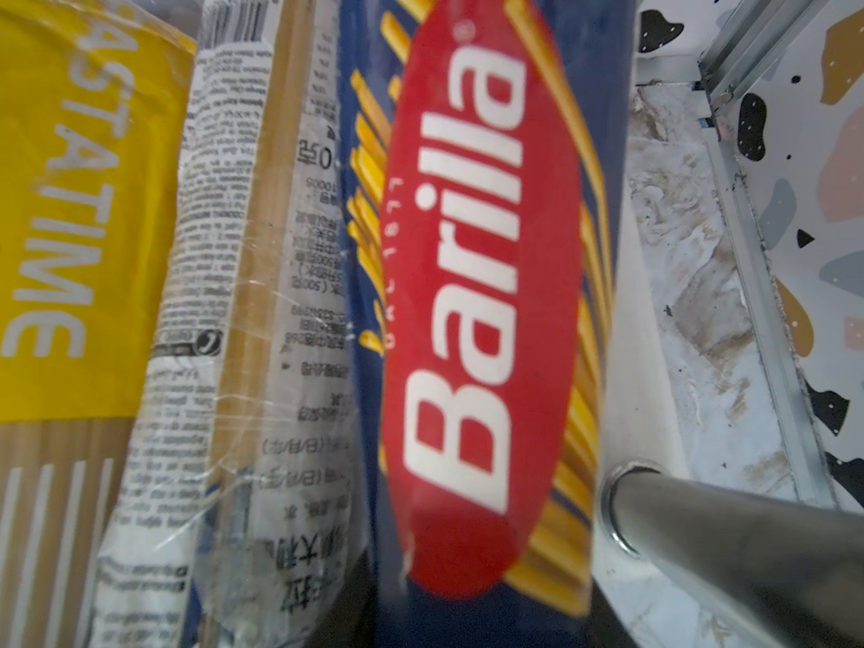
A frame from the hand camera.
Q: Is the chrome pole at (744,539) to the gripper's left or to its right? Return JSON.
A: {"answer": "right"}
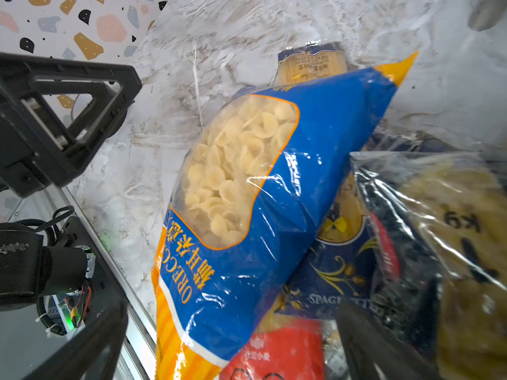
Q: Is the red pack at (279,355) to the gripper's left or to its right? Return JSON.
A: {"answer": "right"}
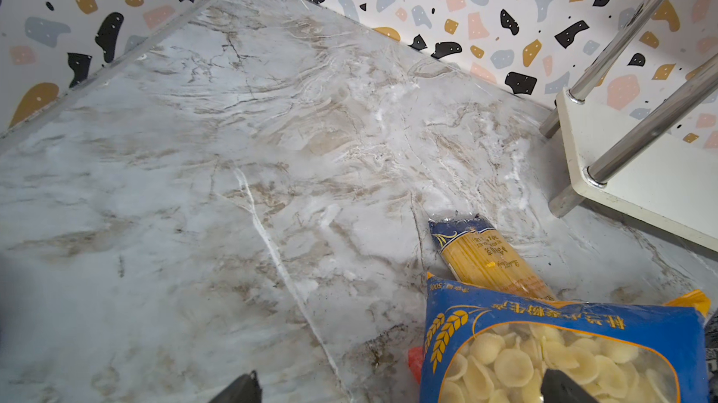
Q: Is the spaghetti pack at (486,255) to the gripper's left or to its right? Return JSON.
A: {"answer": "right"}
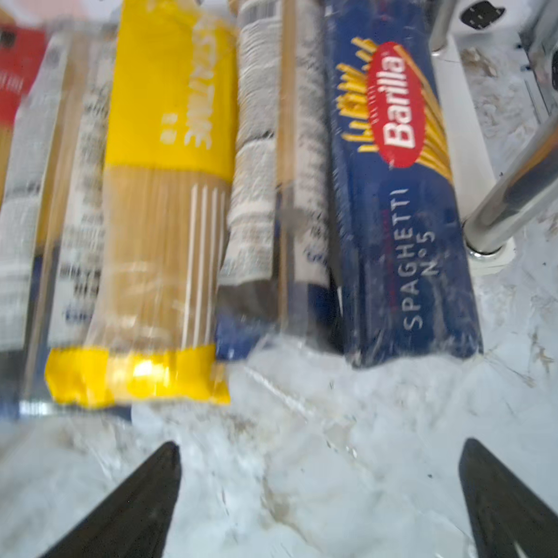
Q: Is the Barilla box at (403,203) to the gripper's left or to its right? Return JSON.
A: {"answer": "right"}
